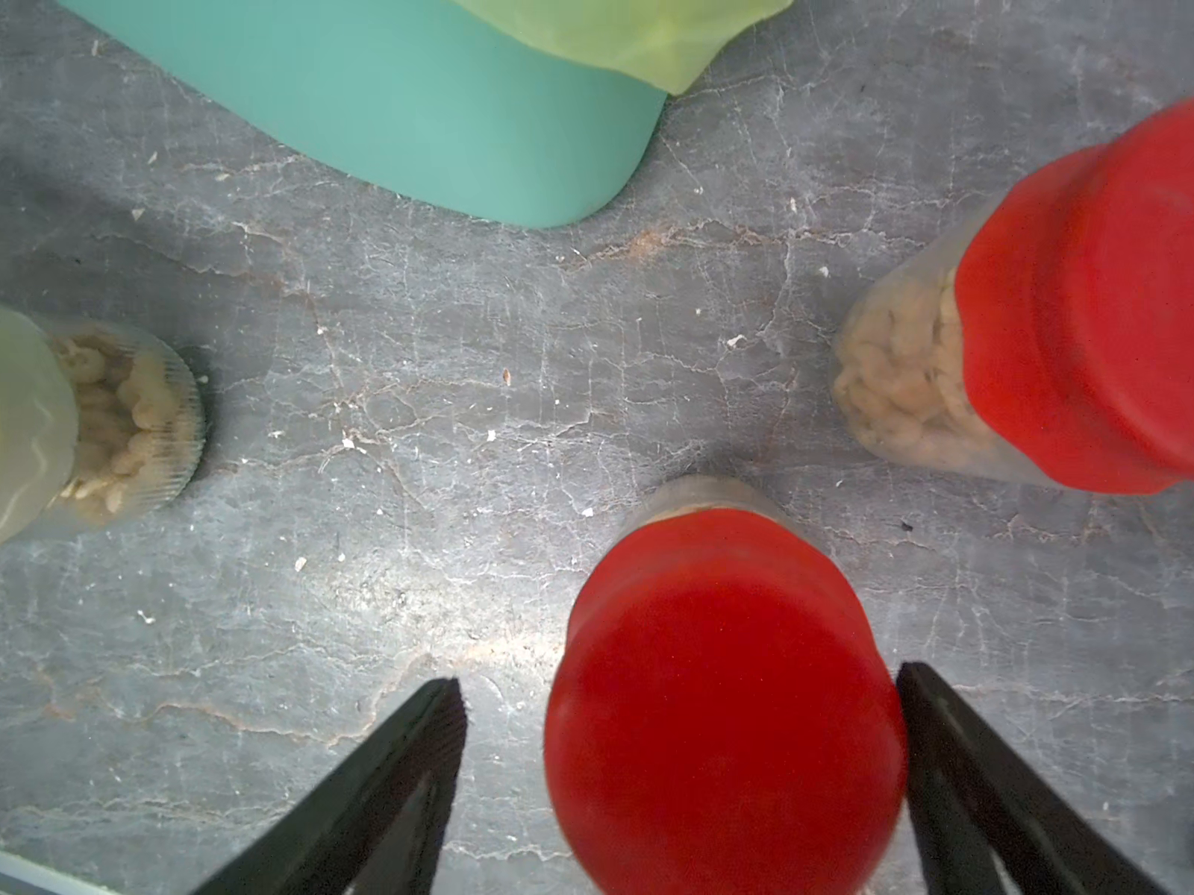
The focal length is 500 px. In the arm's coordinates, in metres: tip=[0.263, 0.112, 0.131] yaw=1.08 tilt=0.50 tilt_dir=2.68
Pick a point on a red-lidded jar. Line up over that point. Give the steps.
Red-lidded jar: at (725, 740)
Where the gripper would land: (670, 719)
Error right in the image ≈ 0.009 m
Error up in the image ≈ 0.006 m (measured parallel to the ground, though from here the point appears below the landing spot)
Image right, in the arm's axes = (cos(yaw), sin(yaw)) = (cos(1.08), sin(1.08)) = (0.471, 0.882)
Image up, in the arm's axes = (-sin(yaw), cos(yaw)) = (-0.882, 0.471)
Move = error right × image right + error up × image up = 0.009 × (0.471, 0.882) + 0.006 × (-0.882, 0.471) = (-0.001, 0.011) m
Goal = tip + move = (0.263, 0.112) + (-0.001, 0.011) = (0.262, 0.123) m
Length of the move = √((-0.001)² + 0.011²) = 0.011 m
Lined up before the move (within 0.02 m)? 0.011 < 0.02, so yes
